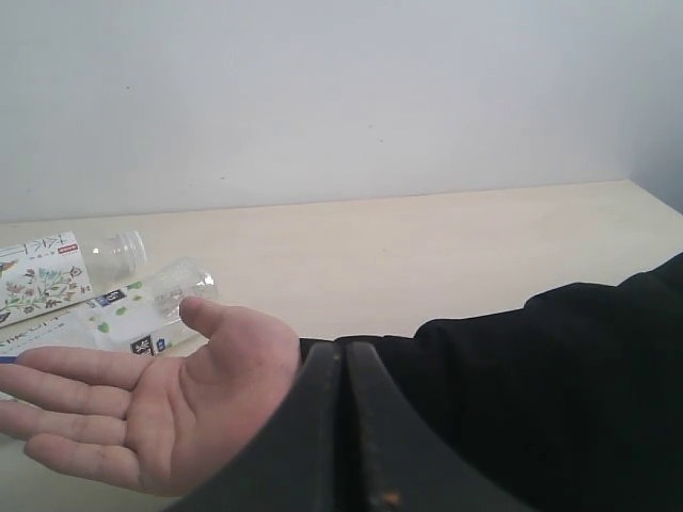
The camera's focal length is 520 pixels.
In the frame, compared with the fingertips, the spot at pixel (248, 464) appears lower.
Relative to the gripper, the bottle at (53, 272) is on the left.
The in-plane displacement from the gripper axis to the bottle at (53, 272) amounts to 24.4 centimeters left and 11.7 centimeters down.
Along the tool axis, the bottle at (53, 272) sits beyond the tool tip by 32.2 centimeters.
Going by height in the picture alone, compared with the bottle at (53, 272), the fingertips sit lower.
